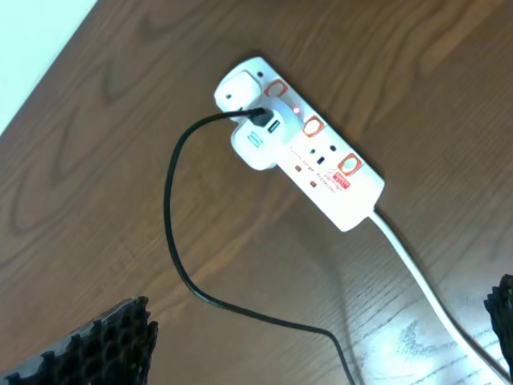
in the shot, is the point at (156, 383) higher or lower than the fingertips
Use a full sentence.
The point at (156, 383) is lower in the shot.
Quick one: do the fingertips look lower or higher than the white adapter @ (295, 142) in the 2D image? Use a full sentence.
The fingertips are lower in the 2D image.
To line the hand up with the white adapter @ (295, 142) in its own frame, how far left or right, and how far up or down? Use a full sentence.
To center the white adapter @ (295, 142) on the tool axis, the gripper moves 1.4 centimetres left and 3.0 centimetres down.
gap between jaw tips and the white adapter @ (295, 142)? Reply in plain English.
Straight-line range from the fingertips to the white adapter @ (295, 142): 27.0 centimetres.
